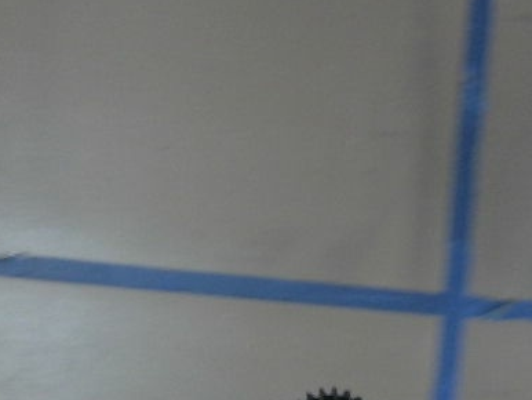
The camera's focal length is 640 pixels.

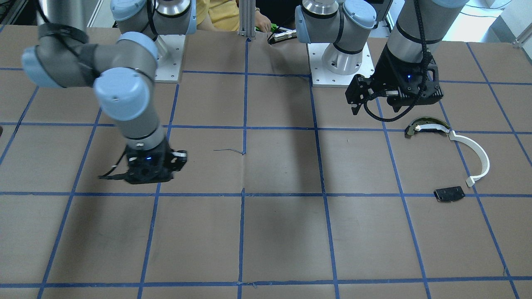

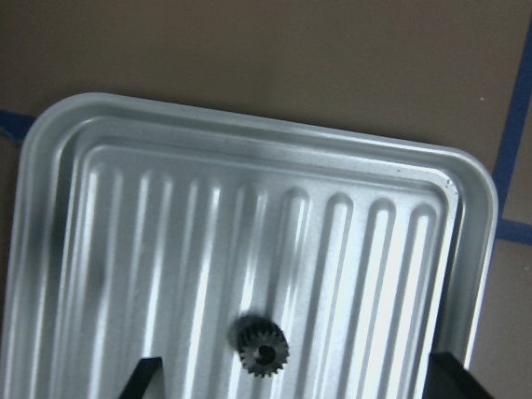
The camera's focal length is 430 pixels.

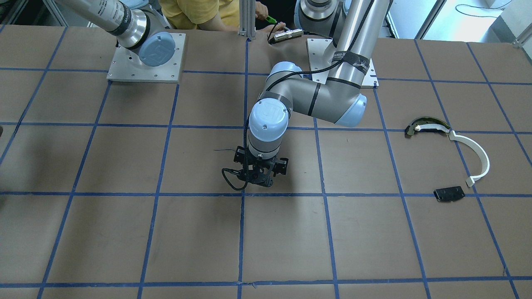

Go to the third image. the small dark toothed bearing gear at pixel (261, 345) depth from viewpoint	0.18 metres
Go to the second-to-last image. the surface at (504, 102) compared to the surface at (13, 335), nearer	the surface at (13, 335)
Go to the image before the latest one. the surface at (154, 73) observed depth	0.18 metres
